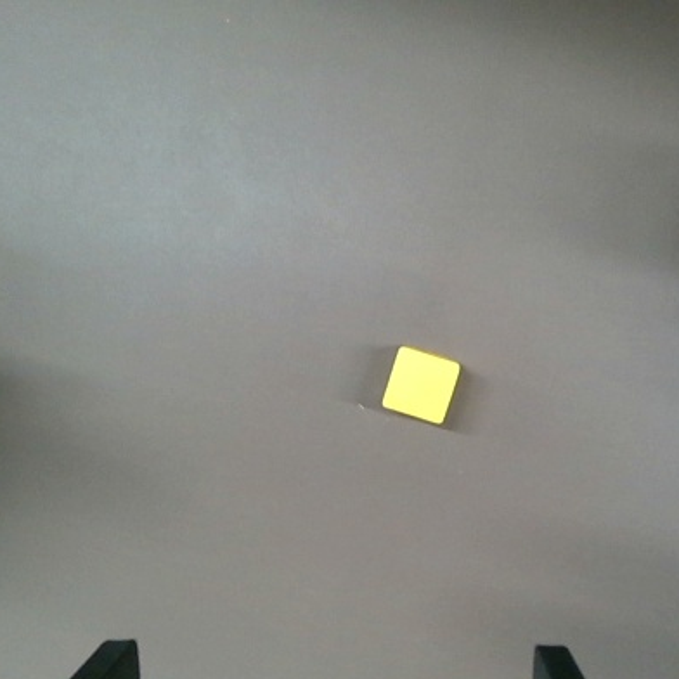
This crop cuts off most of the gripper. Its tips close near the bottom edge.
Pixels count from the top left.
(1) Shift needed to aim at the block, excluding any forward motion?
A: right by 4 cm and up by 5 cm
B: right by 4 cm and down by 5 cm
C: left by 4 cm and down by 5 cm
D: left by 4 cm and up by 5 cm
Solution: A: right by 4 cm and up by 5 cm
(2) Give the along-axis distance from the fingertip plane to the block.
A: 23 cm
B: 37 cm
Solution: B: 37 cm
